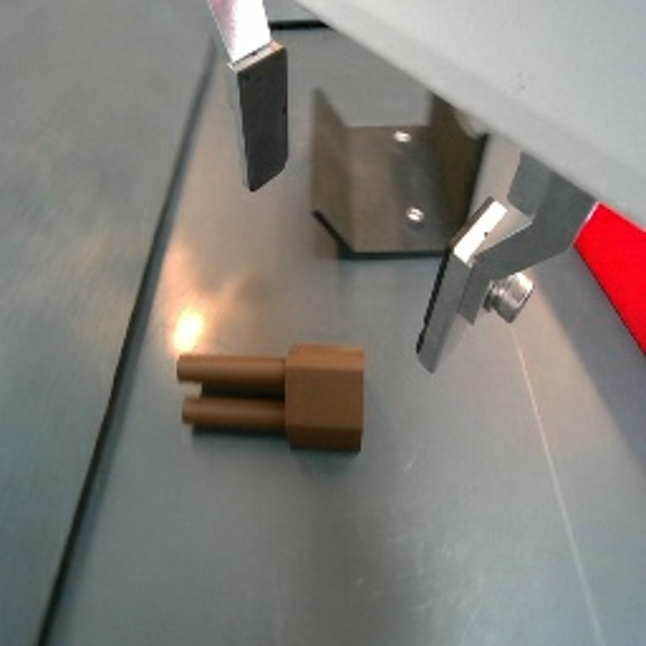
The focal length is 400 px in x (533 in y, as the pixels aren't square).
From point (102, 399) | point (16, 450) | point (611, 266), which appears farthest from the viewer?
point (611, 266)

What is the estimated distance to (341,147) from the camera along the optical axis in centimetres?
32.8

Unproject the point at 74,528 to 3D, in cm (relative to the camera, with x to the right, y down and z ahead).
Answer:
(-12.6, 8.0, 20.4)

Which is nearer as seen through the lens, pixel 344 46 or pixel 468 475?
pixel 468 475

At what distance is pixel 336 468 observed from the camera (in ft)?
0.705

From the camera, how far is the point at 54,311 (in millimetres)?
224

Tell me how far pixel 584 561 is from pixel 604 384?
84 mm

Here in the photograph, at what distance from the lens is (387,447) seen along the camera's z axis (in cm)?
21.9

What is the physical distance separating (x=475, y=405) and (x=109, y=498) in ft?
0.682

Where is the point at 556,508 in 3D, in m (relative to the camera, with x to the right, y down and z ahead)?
(0.123, 0.070, 0.200)

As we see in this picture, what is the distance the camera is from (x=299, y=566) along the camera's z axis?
19.2 cm

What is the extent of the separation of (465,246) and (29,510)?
0.211m

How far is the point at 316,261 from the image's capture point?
0.945ft

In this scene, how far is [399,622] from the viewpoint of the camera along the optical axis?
0.589 ft

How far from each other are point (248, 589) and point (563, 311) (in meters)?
0.231

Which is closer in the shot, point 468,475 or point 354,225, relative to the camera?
point 468,475

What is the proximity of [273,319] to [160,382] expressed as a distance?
77 mm

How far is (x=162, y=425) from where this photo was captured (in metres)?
0.231

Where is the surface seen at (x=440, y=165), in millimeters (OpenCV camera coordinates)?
(97, -94, 307)

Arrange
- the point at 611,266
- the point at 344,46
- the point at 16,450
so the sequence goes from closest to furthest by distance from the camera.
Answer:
the point at 16,450, the point at 611,266, the point at 344,46

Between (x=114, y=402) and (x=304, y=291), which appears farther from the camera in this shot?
(x=304, y=291)

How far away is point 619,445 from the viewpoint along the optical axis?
214mm

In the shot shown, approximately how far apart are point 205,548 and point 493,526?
0.476 ft
